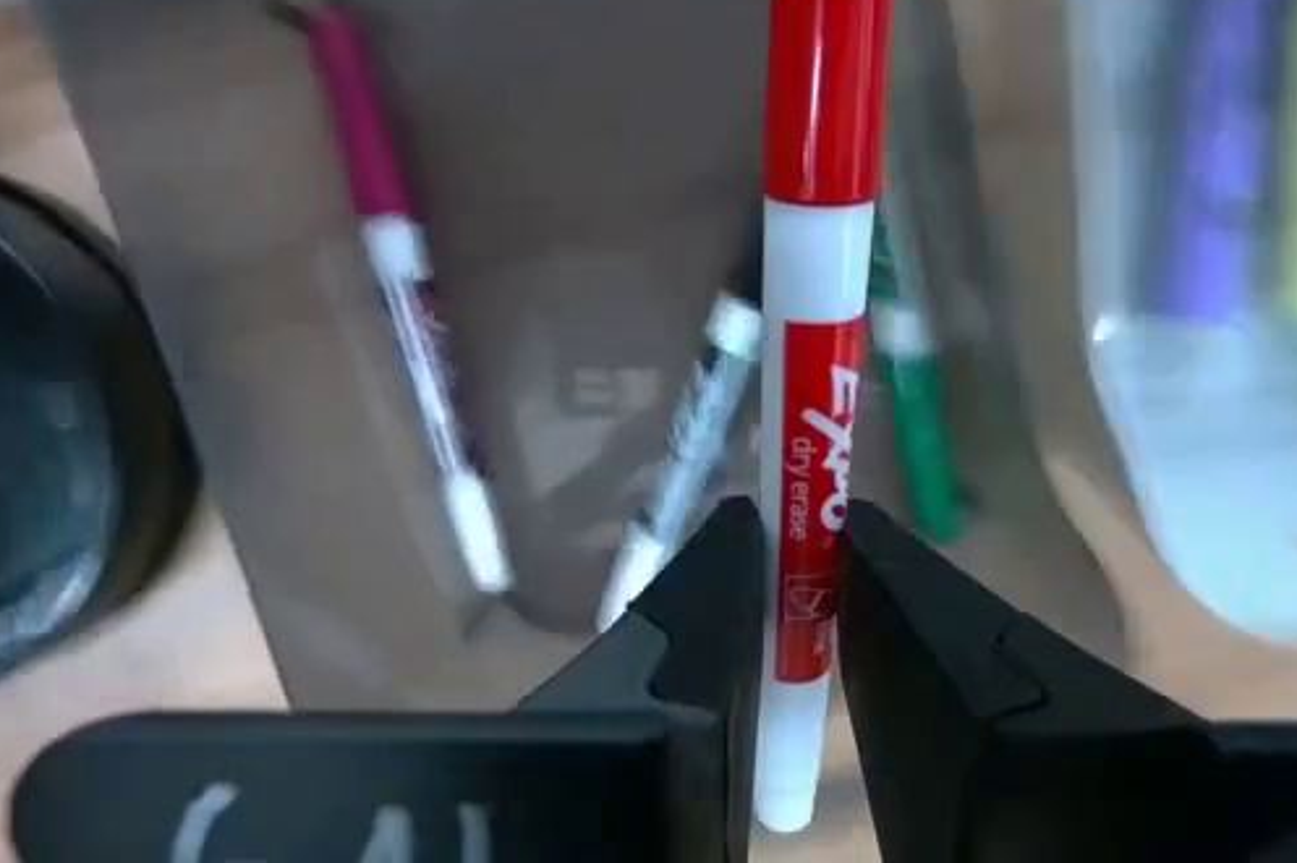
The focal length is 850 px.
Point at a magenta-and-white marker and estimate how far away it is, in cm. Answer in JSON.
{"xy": [393, 236], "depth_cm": 19.5}
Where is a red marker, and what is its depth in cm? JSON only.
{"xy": [817, 262], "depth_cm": 8.0}
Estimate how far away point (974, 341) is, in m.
0.204
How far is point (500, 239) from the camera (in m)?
0.199
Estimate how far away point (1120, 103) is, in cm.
19.2
